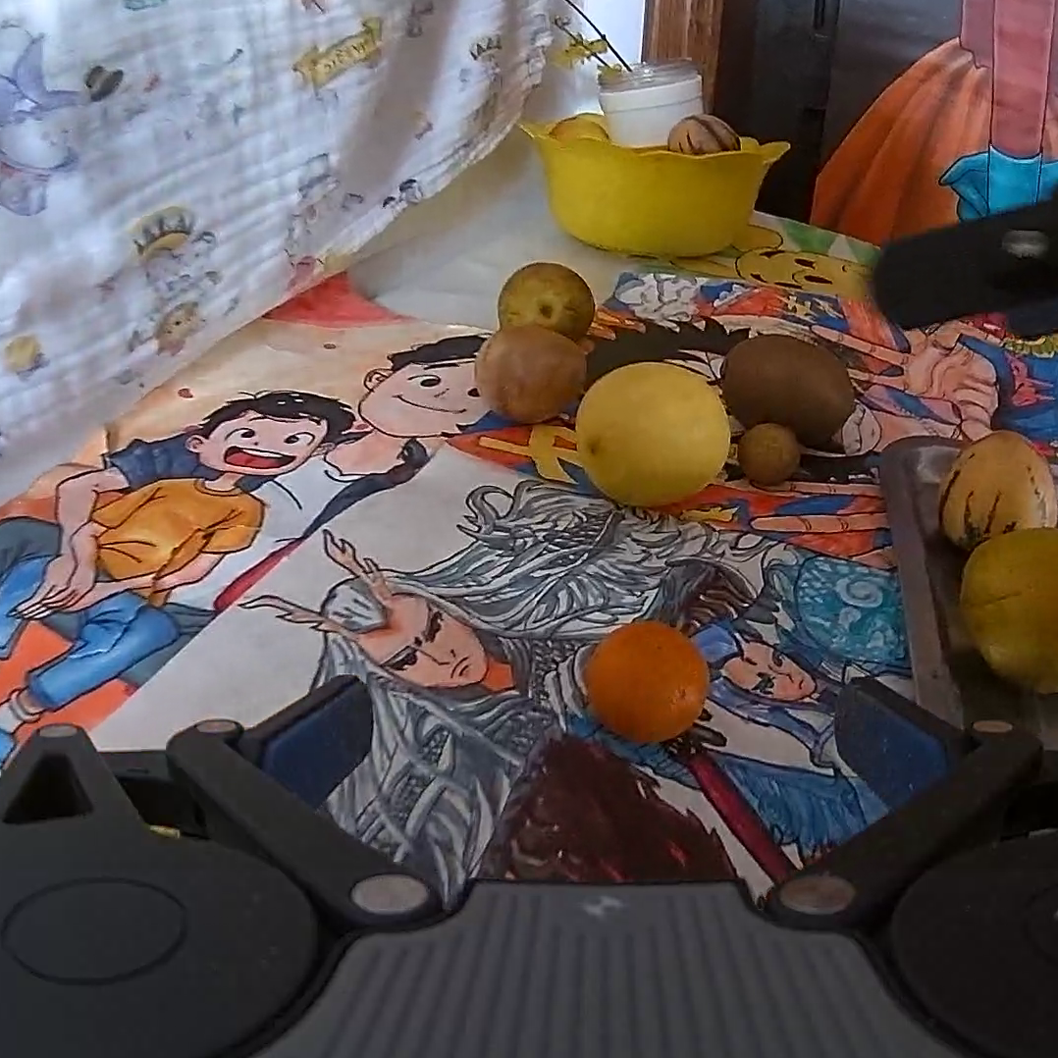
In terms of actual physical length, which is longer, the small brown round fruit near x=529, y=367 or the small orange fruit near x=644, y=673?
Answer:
small brown round fruit
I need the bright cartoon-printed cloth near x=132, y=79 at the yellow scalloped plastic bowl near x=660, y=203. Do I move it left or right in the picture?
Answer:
right
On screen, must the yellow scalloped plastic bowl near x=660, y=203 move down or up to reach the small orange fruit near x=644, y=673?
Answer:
down
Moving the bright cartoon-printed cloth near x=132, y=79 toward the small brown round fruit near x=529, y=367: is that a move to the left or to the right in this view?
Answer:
right
